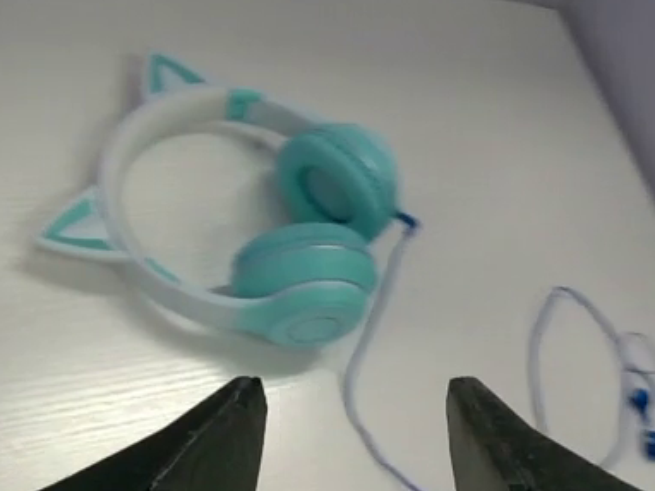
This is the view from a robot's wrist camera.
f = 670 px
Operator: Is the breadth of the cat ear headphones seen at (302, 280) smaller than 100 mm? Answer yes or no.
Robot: no
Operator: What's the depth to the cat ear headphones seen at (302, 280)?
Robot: 377 mm
